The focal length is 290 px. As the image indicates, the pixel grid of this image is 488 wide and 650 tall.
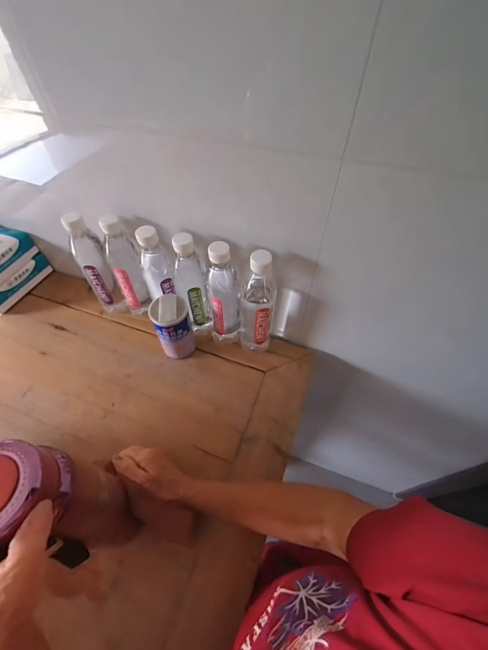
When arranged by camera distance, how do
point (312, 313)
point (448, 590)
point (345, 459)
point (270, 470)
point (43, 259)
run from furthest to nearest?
1. point (345, 459)
2. point (43, 259)
3. point (312, 313)
4. point (270, 470)
5. point (448, 590)

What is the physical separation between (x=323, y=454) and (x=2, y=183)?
1.312 metres

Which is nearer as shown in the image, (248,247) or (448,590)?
(448,590)

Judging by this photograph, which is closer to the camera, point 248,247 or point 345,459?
point 248,247

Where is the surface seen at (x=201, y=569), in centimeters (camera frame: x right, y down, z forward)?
(-5.6, 32.4, 38.7)

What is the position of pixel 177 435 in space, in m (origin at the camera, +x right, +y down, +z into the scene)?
(-0.113, 0.186, 0.493)

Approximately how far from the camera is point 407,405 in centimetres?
67.0

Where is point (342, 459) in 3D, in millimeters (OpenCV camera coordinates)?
(366, 503, 1089)

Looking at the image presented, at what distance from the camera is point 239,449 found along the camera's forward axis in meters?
0.482

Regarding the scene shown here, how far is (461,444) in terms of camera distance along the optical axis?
29.21 inches

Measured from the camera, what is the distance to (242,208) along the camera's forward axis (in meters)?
0.456

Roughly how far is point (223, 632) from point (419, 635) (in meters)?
0.291

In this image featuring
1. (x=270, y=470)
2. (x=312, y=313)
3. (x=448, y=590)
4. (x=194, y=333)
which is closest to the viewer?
(x=448, y=590)

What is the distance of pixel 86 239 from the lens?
1.627 ft

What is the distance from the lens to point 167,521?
0.362 metres

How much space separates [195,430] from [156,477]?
124mm

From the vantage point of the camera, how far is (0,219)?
66.0 centimetres

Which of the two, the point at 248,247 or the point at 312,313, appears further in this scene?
the point at 312,313

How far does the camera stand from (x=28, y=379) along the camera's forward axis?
0.552 metres

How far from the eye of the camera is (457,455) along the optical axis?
0.788 meters

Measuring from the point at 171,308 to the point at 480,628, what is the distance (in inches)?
18.13

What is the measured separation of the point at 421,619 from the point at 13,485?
28.0cm

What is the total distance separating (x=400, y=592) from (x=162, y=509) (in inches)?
10.54
